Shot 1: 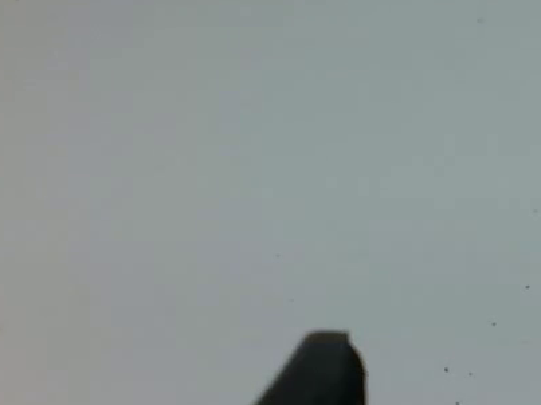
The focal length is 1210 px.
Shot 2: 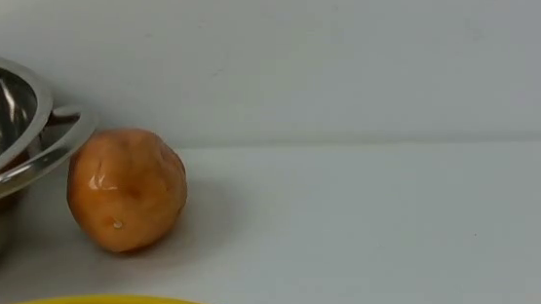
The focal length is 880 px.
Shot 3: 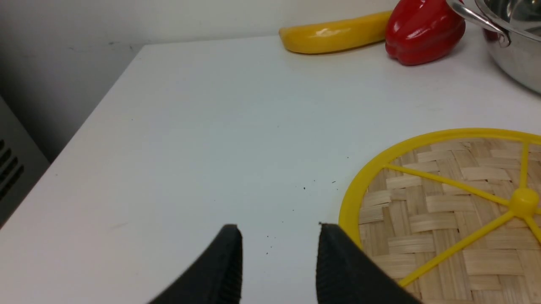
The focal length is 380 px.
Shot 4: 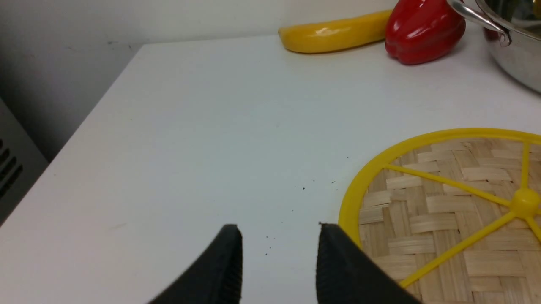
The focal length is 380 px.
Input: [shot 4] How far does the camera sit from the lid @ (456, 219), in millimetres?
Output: 252 mm
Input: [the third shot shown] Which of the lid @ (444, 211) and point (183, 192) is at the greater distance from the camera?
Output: point (183, 192)
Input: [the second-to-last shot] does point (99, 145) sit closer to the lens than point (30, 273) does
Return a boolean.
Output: false
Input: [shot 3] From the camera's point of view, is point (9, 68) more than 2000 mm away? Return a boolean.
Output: false
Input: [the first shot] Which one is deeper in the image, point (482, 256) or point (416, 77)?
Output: point (416, 77)
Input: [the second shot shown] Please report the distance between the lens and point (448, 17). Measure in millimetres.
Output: 563 mm
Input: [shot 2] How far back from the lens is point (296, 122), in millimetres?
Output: 618 mm
